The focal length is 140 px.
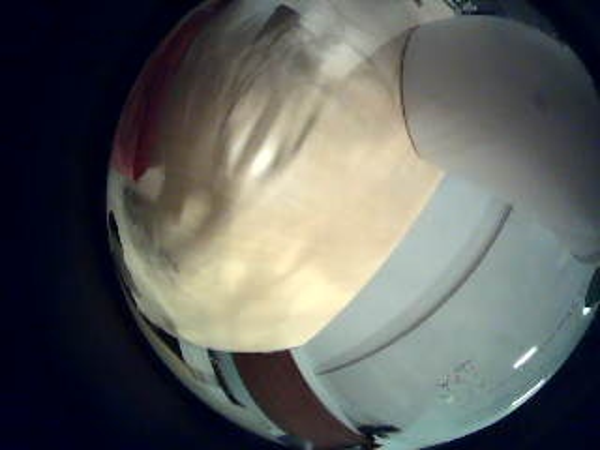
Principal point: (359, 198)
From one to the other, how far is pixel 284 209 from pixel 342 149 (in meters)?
0.06

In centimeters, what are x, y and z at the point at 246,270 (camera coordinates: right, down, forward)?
(-9.2, 5.9, 8.5)

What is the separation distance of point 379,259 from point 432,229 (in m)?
0.46

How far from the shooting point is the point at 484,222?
17.19 inches

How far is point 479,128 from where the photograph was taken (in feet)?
0.19

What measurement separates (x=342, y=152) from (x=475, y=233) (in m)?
0.62

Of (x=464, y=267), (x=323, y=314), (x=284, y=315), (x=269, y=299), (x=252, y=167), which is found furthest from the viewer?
(x=464, y=267)

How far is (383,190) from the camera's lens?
131 millimetres

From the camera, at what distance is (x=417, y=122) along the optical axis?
0.306 feet

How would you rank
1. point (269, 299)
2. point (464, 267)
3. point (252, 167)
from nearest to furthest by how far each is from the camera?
point (252, 167)
point (269, 299)
point (464, 267)

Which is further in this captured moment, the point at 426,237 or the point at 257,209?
the point at 426,237

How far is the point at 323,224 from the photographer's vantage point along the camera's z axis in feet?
0.36

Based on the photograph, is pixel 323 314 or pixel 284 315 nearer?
pixel 284 315

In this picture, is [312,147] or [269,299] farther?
[269,299]

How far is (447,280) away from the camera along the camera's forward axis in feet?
1.54

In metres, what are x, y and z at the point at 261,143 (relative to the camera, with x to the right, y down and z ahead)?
(-0.051, -0.028, 0.061)

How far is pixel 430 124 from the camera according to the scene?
0.277 feet

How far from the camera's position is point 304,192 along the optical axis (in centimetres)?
8.8

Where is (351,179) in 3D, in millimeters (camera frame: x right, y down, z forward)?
(-6, -14, 104)

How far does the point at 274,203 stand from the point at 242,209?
0.02 meters

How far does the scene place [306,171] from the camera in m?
0.08

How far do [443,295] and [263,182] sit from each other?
0.69m

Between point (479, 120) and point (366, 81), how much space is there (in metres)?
0.07
